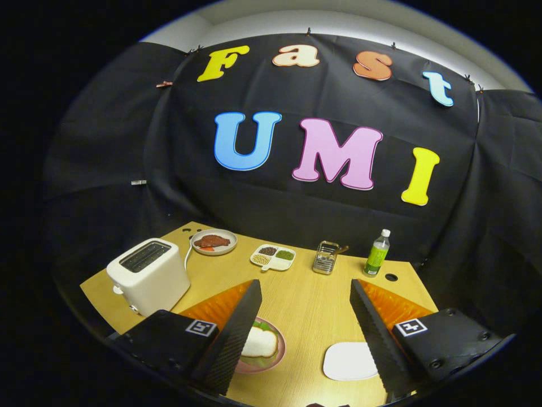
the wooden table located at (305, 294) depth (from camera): 0.47 m
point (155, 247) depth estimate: 0.39 m
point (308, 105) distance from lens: 0.67 m
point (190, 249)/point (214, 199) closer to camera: point (190, 249)
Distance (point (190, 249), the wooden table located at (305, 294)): 0.45 m
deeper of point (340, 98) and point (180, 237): point (180, 237)
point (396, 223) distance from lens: 0.68 m
